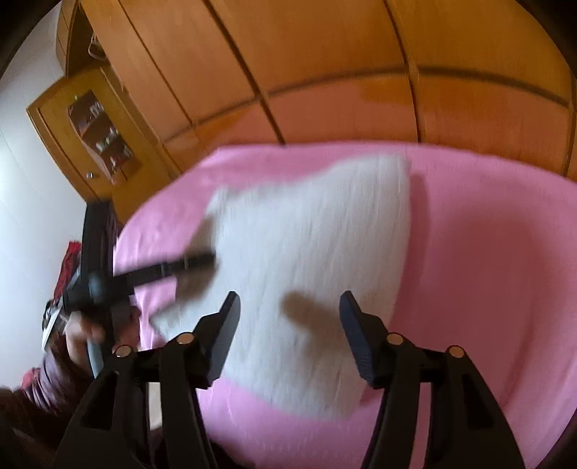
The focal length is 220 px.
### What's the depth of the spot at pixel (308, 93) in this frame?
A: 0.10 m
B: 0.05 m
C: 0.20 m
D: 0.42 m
D

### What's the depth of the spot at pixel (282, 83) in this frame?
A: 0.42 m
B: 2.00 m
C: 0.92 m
A

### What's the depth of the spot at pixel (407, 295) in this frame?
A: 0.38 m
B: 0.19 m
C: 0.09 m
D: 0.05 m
B

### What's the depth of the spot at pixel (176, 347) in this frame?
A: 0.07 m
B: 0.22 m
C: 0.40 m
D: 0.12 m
A

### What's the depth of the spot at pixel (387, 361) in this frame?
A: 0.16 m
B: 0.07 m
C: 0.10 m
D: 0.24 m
B

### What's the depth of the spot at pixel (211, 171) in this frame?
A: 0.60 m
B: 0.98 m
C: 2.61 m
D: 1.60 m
A

